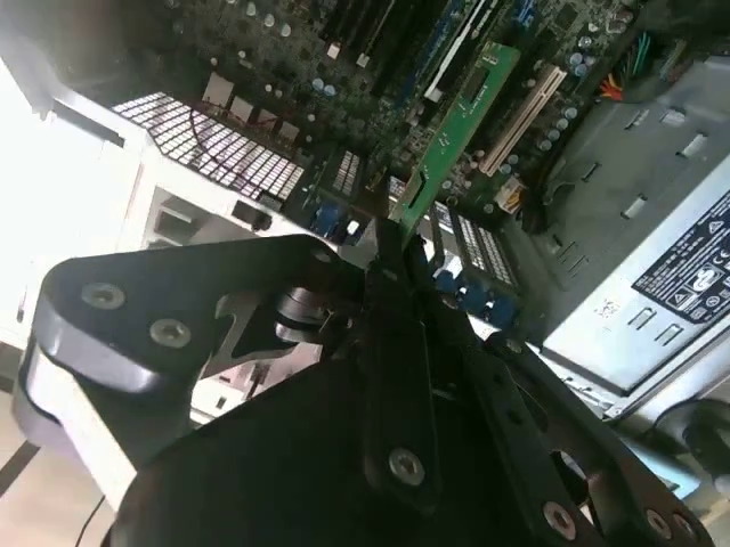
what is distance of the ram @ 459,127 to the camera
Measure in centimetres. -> 15.7 centimetres
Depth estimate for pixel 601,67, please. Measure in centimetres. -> 29.9 centimetres
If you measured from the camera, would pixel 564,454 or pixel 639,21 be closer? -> pixel 564,454
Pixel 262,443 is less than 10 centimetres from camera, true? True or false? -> true
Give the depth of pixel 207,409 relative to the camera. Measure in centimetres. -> 54.4 centimetres
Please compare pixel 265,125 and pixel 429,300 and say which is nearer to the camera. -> pixel 429,300
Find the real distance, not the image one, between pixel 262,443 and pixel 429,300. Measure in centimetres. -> 7.7 centimetres
